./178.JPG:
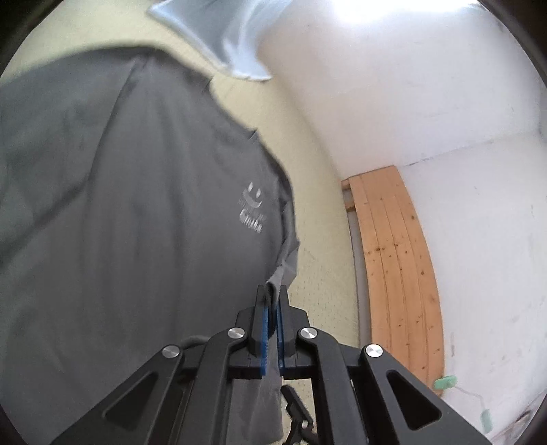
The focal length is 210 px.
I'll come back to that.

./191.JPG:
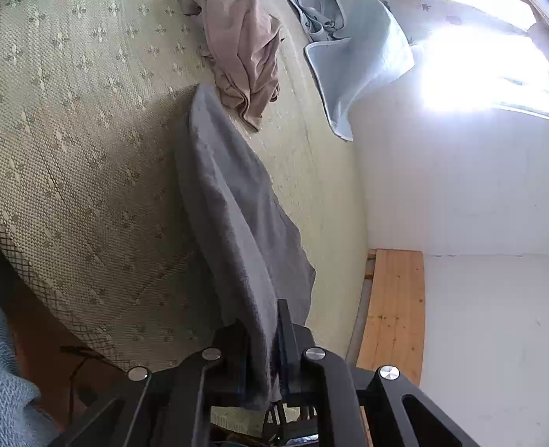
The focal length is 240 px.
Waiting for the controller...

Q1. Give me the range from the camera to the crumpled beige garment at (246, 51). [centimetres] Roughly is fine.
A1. Approximately 27 centimeters

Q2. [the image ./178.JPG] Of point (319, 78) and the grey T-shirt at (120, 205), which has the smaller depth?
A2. The grey T-shirt at (120, 205)

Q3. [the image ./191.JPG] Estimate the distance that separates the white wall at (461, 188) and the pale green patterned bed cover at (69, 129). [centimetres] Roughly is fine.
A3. Approximately 179 centimeters

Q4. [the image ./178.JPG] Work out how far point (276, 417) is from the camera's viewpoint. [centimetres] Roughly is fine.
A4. Approximately 28 centimeters

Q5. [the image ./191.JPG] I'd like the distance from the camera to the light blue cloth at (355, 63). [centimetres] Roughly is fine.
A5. Approximately 80 centimeters

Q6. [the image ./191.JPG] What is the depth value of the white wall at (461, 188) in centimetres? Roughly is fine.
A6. Approximately 123 centimeters

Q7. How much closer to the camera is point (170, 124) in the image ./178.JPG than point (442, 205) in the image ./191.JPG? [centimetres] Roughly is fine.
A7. 110 centimeters

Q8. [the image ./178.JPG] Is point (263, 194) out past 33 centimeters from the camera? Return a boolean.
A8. True

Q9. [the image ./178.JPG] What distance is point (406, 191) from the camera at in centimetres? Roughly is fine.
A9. Approximately 115 centimeters

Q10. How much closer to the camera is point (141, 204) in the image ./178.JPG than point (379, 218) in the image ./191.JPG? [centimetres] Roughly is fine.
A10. 144 centimeters

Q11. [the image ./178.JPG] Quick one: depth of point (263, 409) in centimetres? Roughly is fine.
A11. Approximately 27 centimeters

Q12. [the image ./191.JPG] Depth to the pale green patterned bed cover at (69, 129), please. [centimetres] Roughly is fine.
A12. Approximately 14 centimeters

